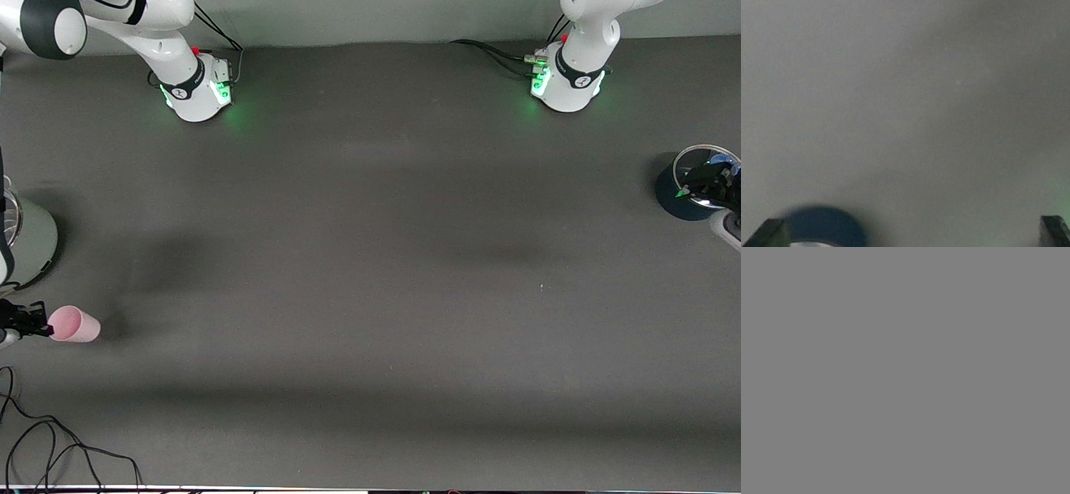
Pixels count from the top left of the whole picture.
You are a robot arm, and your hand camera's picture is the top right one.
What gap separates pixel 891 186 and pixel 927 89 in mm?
159

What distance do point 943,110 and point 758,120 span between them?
0.797 feet

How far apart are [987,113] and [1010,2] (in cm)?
15.9

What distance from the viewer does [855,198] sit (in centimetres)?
64.3

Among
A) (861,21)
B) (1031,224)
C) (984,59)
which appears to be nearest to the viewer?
(861,21)

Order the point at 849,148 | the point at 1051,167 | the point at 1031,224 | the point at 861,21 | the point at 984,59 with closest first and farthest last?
the point at 861,21, the point at 984,59, the point at 849,148, the point at 1051,167, the point at 1031,224

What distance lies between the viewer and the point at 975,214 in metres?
0.682

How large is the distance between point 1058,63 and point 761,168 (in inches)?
17.01

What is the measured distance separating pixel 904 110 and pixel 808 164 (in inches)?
5.99

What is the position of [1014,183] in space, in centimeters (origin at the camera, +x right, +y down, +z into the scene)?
(16.9, 9.2, 66.4)

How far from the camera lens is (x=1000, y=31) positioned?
55.2 centimetres

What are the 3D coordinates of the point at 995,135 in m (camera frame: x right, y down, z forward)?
(0.131, 0.017, 0.622)

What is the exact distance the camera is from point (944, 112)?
597 mm

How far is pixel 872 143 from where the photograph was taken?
606 mm

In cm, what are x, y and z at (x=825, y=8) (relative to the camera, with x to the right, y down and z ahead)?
(-9.6, -13.9, 51.7)

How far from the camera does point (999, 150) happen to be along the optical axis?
634mm

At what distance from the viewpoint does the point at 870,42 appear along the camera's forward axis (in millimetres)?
542

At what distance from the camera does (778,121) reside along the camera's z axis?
576 millimetres

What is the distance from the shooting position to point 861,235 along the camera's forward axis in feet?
2.130

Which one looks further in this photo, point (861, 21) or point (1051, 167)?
point (1051, 167)

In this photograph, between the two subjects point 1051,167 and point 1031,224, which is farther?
point 1031,224

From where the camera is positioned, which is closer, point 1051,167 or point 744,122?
point 744,122

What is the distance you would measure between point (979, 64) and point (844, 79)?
0.590 ft
